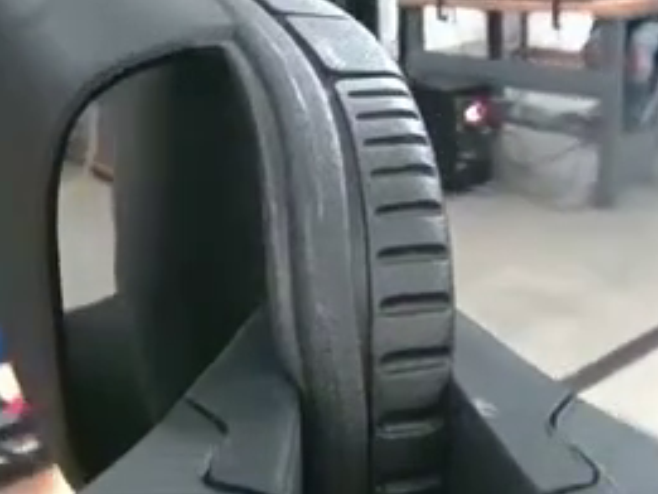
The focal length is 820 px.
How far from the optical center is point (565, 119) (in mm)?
3953

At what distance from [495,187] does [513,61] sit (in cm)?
60.0

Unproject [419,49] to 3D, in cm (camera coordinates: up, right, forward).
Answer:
(104.3, 47.1, 427.3)

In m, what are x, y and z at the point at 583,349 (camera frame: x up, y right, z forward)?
(-0.304, 0.768, 2.554)

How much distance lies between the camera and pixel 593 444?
70 mm

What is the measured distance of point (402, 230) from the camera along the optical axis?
86 millimetres

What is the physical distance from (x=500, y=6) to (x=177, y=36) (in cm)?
372.3

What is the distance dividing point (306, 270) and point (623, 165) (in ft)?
12.805

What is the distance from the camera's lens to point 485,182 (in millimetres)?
3958

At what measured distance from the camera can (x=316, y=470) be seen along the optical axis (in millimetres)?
82

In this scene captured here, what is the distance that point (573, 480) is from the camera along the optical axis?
0.064 m

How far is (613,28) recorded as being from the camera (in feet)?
11.395

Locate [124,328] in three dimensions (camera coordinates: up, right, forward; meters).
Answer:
(-0.016, -0.041, 0.165)

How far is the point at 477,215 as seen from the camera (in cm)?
362.5

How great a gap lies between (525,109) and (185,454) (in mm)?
4130

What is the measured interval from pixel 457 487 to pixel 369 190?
31 millimetres

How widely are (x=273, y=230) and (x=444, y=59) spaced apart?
4160mm

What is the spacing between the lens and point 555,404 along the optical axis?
0.253 ft
